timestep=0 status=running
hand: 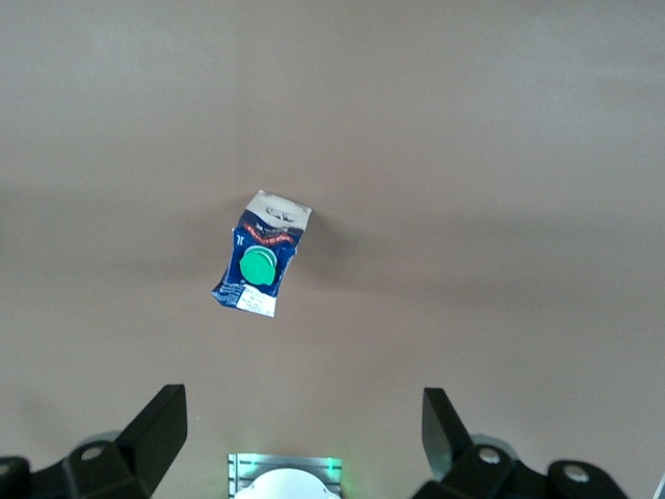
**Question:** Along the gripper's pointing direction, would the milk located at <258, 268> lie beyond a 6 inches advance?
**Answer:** Yep

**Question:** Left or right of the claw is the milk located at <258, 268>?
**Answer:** Left

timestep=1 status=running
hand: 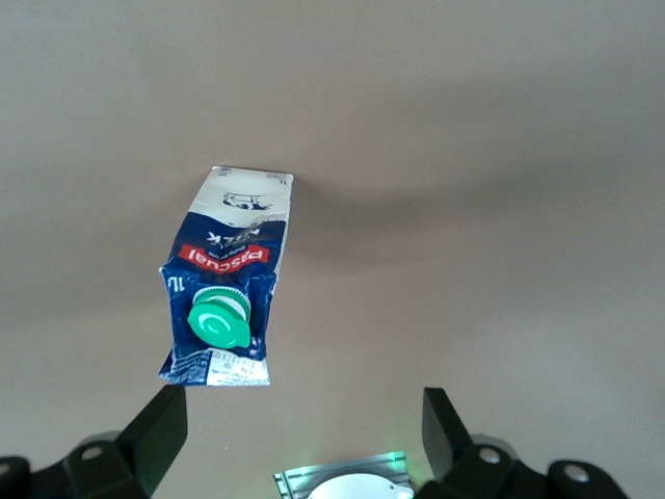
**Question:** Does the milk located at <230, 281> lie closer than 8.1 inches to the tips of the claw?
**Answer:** Yep

